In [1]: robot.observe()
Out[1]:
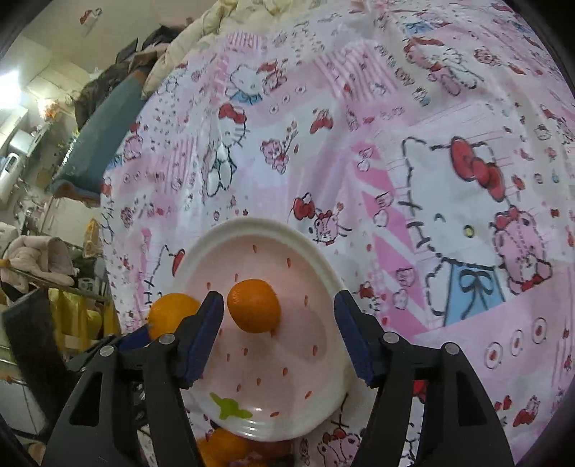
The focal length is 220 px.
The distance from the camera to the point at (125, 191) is 34 cm.
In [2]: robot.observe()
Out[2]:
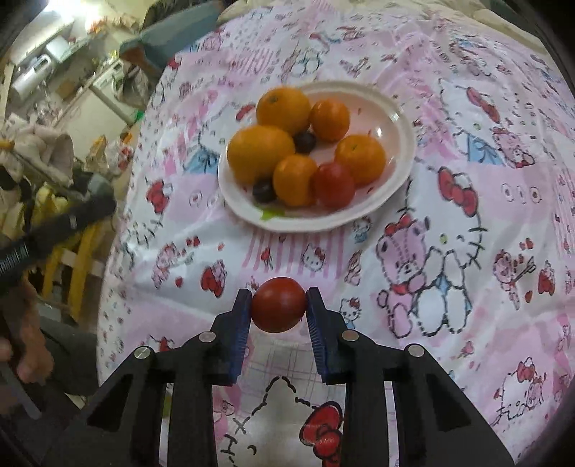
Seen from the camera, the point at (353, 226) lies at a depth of 17 cm.
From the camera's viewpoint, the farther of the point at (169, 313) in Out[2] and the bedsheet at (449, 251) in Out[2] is the point at (169, 313) in Out[2].
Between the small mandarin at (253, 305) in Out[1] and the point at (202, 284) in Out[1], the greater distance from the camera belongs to the point at (202, 284) in Out[1].
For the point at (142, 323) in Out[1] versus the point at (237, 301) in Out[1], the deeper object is the point at (142, 323) in Out[1].
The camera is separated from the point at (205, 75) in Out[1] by 35 cm.
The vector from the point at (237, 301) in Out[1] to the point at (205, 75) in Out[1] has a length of 46 cm.
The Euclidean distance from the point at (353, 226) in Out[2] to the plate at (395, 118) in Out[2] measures 12 cm.
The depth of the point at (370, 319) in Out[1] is 9 cm.
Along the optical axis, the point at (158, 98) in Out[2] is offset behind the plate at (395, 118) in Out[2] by 17 cm.
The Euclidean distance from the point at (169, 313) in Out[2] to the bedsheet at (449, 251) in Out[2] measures 25 cm.
